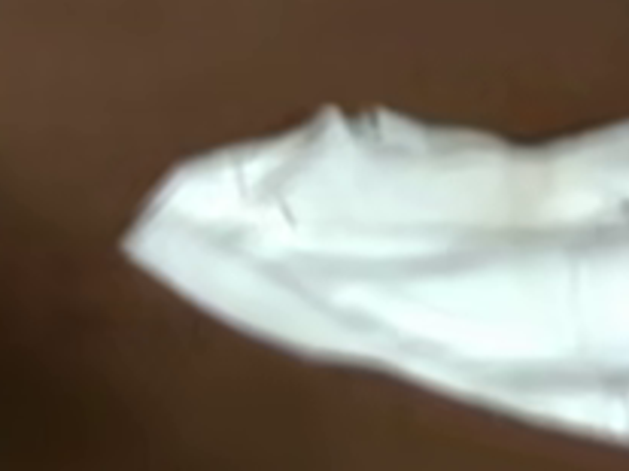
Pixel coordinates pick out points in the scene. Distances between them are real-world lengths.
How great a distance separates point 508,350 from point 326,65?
0.507 feet

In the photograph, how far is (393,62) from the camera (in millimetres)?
460

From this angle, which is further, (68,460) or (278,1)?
(278,1)

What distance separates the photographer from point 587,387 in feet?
1.253

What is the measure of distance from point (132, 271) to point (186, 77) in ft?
0.318

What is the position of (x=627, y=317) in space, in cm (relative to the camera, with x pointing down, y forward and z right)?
(3.4, 40.5, 13.2)

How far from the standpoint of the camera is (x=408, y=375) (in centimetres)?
37.4

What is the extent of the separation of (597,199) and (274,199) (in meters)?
0.144

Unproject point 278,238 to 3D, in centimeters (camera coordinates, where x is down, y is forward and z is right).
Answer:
(0.1, 38.3, -1.3)

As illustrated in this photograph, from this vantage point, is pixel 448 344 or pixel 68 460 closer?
pixel 68 460

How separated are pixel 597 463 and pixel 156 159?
209 mm

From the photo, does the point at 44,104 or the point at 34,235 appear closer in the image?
the point at 34,235

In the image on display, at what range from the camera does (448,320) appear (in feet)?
1.249

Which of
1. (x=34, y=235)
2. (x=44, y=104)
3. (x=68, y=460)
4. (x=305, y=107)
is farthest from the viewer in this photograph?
(x=305, y=107)

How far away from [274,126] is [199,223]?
0.214ft

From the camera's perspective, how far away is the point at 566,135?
18.39 inches

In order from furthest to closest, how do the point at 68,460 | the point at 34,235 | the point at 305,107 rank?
the point at 305,107 → the point at 34,235 → the point at 68,460

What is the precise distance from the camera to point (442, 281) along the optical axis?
38.4 cm

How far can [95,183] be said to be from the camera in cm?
38.3

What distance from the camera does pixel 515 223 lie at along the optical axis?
0.409 meters

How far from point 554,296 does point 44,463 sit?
0.202 metres

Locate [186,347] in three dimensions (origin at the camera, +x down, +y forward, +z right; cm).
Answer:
(4.0, 35.8, -4.4)

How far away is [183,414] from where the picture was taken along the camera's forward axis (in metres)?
0.345
